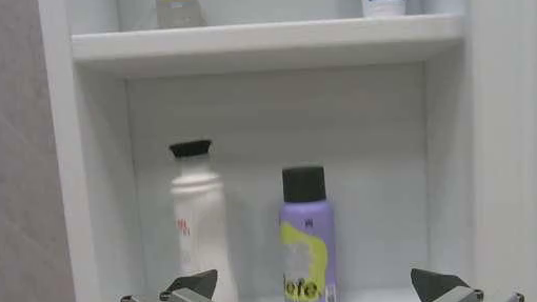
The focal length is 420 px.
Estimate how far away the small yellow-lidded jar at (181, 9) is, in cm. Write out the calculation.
Actual span ~ 3.6 cm
Endpoints: (156, 11), (200, 8)
Span in pixels = sqrt((200 - 156)**2 + (11 - 8)**2) = 44 px
Distance = focal length * actual span / span in pixels = 420 * 3.6 / 44 = 34.4 cm
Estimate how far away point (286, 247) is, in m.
0.32
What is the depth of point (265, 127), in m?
0.38
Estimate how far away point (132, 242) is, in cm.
35.4
